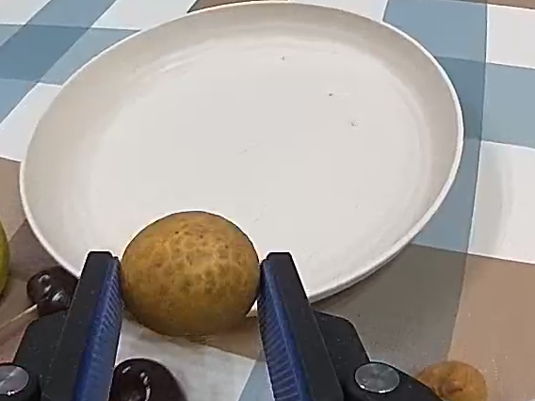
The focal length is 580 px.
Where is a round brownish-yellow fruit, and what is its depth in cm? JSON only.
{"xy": [188, 270], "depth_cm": 11.1}
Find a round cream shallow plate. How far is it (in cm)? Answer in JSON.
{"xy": [314, 126], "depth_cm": 27.2}
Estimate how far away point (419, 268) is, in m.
0.205
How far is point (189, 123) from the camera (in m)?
0.292
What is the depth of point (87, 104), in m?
0.303
